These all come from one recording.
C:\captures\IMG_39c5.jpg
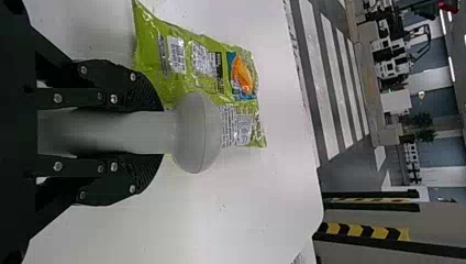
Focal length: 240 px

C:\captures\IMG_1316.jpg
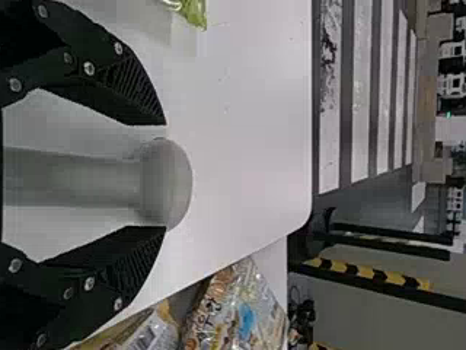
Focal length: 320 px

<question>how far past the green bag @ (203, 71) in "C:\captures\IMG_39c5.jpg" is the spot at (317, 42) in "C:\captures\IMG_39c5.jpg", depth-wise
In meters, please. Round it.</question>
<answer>3.1 meters</answer>
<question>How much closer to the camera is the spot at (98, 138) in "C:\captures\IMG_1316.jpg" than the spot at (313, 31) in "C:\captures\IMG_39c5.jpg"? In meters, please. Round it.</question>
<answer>3.2 meters</answer>
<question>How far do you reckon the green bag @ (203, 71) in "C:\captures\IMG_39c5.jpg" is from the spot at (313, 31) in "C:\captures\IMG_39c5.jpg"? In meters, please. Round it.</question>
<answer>3.6 meters</answer>
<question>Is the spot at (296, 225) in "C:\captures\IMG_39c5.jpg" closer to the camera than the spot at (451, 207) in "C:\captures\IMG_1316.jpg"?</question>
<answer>yes</answer>
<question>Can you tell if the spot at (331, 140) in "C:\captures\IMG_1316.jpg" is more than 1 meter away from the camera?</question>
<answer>yes</answer>
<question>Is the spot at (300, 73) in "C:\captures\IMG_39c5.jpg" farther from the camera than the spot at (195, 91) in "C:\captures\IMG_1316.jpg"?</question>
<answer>yes</answer>
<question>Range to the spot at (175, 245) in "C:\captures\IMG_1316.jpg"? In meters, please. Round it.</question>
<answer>0.3 meters</answer>
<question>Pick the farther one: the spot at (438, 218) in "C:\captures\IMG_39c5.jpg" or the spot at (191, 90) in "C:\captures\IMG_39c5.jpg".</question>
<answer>the spot at (438, 218) in "C:\captures\IMG_39c5.jpg"</answer>
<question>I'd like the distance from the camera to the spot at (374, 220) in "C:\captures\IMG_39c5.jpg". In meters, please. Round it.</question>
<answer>2.2 meters</answer>
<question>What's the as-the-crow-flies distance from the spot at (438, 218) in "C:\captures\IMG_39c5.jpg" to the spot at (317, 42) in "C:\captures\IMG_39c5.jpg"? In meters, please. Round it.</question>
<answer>2.5 meters</answer>
